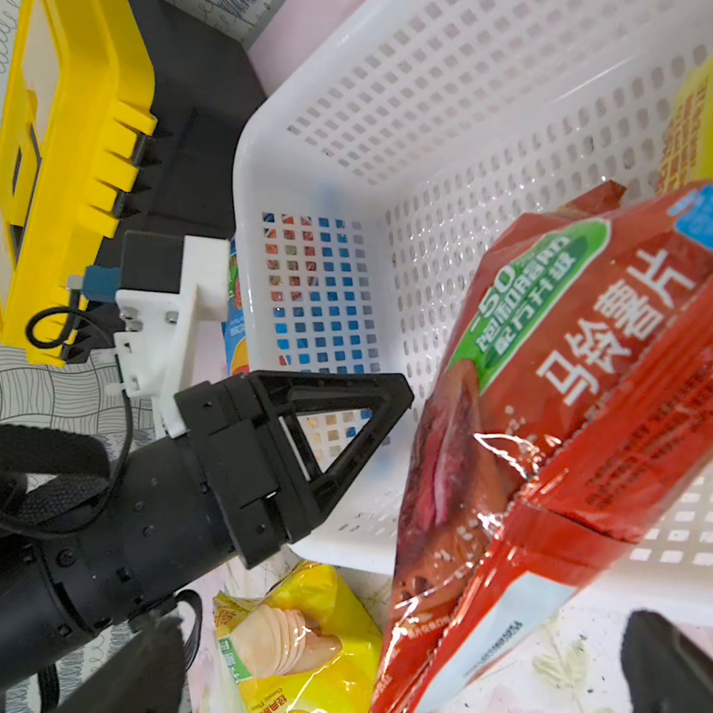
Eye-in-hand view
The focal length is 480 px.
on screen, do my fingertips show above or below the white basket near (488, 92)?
below
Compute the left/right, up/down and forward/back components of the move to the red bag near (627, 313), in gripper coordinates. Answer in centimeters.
4.8 centimeters right, 5.1 centimeters up, 3.5 centimeters forward
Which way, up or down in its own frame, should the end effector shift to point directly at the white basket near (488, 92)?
up
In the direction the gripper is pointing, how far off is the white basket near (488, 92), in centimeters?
about 25.0 centimeters
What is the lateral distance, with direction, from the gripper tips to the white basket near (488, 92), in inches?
1.9 inches right
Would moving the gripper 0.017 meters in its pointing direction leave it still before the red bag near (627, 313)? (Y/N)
Y
